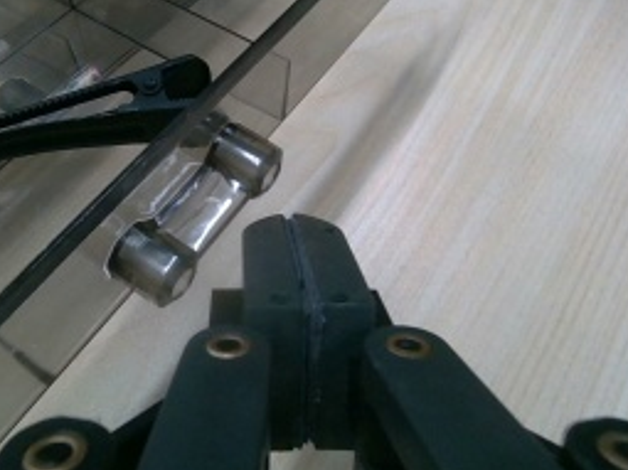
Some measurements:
Is the box handle seen at (195, 212) farther from the camera than the point at (183, 40), or is it the other way around?
Answer: point at (183, 40)
Let me know the depth of the point at (193, 151). Answer in m. No need to be exact. Leave out the unit.
Answer: 0.08
Which is farther away in this picture, the point at (594, 20) or the point at (451, 380)?
Answer: point at (594, 20)
In the actual world, the point at (193, 151) is how far from the box handle seen at (195, 212)? Answer in m. No need to be exact. Leave out the unit.
Answer: 0.01
How far into the scene is the point at (301, 116), counting from the camera? Answer in m. No need to be exact. Leave out the unit.
Answer: 0.16
